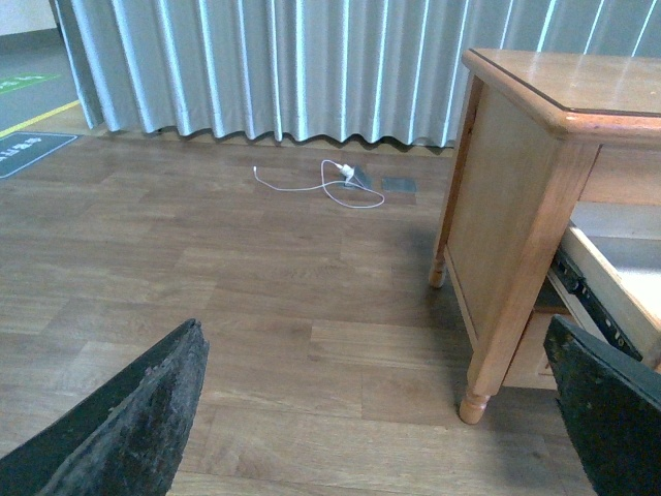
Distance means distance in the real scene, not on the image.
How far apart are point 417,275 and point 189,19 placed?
4.105 ft

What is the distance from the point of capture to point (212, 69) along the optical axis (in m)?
1.563

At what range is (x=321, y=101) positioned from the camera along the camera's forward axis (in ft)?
5.504

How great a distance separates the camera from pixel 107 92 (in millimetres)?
1650

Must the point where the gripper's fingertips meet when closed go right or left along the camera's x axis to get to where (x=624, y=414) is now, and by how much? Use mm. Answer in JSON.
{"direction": "right", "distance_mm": 44}

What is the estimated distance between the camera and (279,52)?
5.006 ft

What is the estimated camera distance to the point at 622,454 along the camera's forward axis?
0.245 feet

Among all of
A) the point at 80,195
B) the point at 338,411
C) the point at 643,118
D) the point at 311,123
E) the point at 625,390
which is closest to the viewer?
the point at 625,390

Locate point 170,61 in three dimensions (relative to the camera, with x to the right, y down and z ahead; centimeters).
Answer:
(-60.2, -72.9, 155.0)

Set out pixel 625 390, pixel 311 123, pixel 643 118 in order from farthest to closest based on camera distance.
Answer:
1. pixel 311 123
2. pixel 643 118
3. pixel 625 390

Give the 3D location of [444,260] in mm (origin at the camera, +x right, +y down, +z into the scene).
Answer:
(263, 16, 946)

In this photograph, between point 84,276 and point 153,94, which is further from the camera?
point 153,94

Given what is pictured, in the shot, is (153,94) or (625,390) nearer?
(625,390)

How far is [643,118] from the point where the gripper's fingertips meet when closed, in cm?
41.5

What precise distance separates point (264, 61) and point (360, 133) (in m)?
0.486

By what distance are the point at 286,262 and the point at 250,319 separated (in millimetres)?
218

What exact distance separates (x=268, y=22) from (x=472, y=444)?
1463 mm

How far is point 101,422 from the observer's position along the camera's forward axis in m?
0.066

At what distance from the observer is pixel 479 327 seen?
0.636m

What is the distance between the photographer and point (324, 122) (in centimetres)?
173.4

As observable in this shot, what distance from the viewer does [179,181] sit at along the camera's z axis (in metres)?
1.422

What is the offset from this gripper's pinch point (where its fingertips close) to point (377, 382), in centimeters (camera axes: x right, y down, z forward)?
(7.8, 21.3, 64.8)

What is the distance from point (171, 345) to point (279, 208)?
122.5 cm

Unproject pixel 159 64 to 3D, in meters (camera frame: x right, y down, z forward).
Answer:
(-0.662, -0.736, 1.588)

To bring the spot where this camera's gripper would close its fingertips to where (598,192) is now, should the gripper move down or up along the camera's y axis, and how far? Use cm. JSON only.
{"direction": "up", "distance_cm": 8.5}

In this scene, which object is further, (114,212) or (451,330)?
(114,212)

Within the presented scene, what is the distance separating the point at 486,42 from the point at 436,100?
0.270 meters
